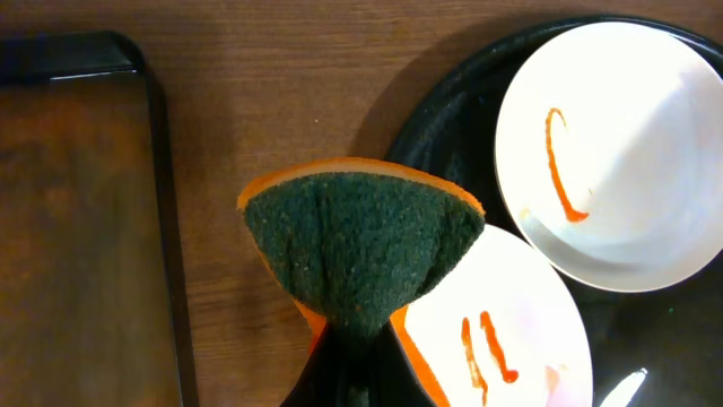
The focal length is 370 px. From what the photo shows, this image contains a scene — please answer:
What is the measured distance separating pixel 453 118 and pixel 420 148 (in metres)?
0.03

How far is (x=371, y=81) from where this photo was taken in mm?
263

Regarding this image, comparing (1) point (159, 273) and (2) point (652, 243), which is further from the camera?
(2) point (652, 243)

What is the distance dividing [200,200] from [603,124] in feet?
0.97

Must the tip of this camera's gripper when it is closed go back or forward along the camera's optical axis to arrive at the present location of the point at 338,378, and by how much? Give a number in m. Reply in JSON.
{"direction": "back", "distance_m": 0.027}

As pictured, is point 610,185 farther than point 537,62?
Yes

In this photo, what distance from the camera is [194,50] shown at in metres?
0.25

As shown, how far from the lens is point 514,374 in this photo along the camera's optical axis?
9.50 inches

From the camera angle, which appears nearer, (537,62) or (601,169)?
(537,62)

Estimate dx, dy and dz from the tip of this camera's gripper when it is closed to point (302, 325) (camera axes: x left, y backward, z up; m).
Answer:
(0.039, -0.149, -0.047)

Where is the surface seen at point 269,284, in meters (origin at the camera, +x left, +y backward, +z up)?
(0.062, -0.245, -0.053)

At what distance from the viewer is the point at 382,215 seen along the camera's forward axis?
7.9 cm

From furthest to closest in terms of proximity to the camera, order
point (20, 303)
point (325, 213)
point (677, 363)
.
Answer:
point (677, 363) > point (20, 303) > point (325, 213)

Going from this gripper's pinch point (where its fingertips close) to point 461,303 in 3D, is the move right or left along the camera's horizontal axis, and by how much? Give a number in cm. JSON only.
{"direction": "right", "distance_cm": 6.6}

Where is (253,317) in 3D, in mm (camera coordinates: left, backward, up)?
(72, -242, -75)

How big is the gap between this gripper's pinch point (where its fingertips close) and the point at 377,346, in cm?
1.8

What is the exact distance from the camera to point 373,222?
78mm

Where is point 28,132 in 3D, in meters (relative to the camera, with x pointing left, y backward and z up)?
(0.216, -0.235, 0.046)

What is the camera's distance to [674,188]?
27.4cm

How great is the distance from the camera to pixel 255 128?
0.829ft

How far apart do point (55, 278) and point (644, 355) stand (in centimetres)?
40.4

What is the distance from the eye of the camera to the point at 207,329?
238 mm

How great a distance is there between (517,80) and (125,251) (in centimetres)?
28.1

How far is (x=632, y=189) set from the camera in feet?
0.89

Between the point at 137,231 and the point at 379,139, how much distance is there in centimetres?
17.2

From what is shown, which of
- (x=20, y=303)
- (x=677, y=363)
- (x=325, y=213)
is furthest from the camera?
(x=677, y=363)

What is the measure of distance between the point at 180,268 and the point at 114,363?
7.0cm
